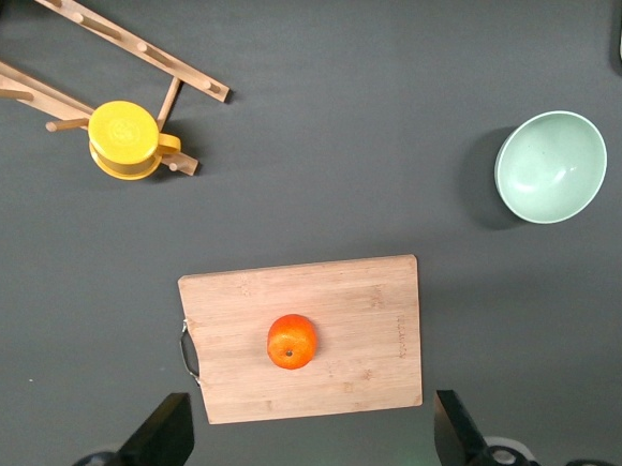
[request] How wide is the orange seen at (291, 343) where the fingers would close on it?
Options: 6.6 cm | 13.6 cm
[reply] 6.6 cm
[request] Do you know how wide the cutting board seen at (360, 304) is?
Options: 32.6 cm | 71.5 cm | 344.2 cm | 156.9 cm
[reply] 32.6 cm
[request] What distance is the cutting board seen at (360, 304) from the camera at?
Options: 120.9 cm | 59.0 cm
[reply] 59.0 cm
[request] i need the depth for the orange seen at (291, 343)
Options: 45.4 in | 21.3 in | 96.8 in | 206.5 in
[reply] 21.3 in
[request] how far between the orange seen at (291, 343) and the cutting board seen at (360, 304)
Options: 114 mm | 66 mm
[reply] 114 mm
